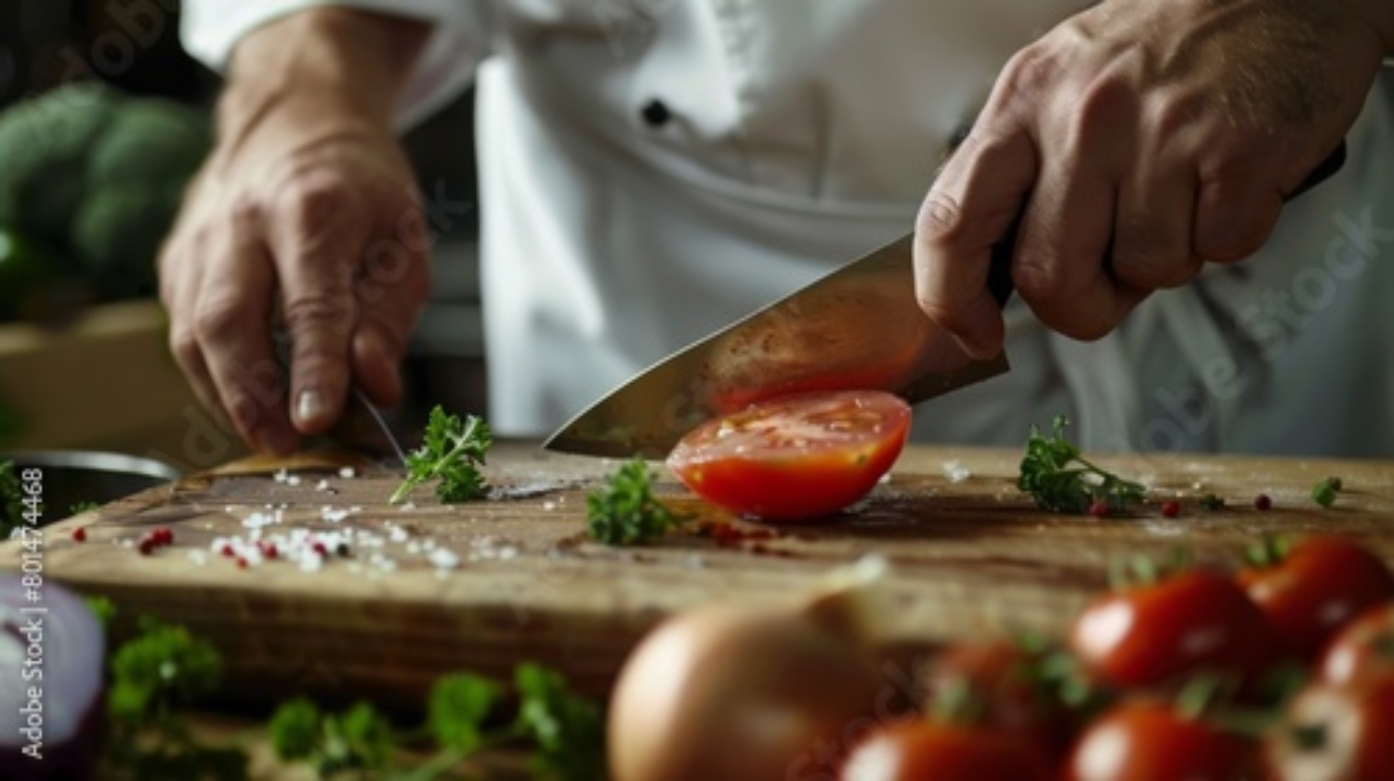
Please estimate how far the knife at [807, 350] lies from the tomato half at [795, 453]. Roughly is fine.
~0.07 meters.
The knife at [807, 350]: how long? Roughly is fine.
~0.31 meters.
How long is the tomato half at [795, 453], as best you can tell? Roughly is fine.
~0.08 meters.
In this image, which is closer: the tomato half at [795, 453] or the whole tomato at [1172, 631]?
The whole tomato.
How far into the scene is the parsley sprig at [1071, 475], counting from the camera? Roughly is fine.
~0.91 meters.
Estimate the distance from the camera to the knife at [807, 350]. Roughly is fine.
~0.95 meters.
How long is the whole tomato at [1172, 631] please? Roughly is fine.
~0.05 meters.
